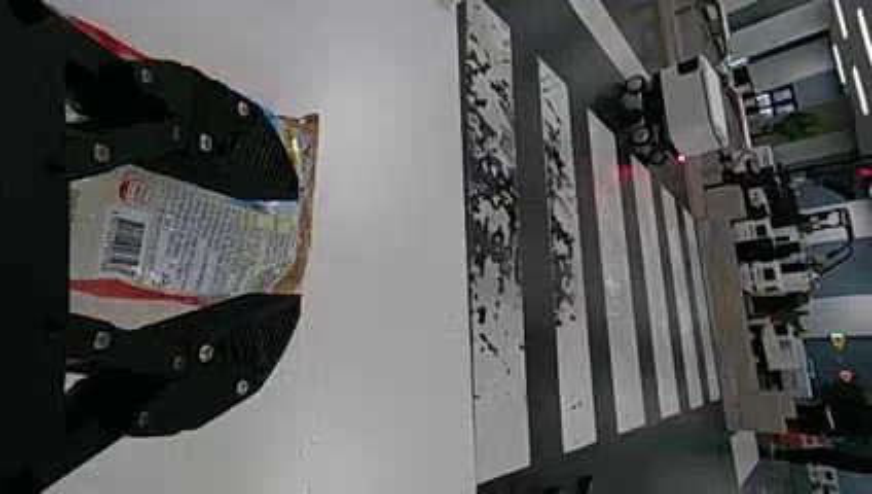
How long is the barcode at (126,235) in actual size? Give it in centimetres. -> 3.0 cm
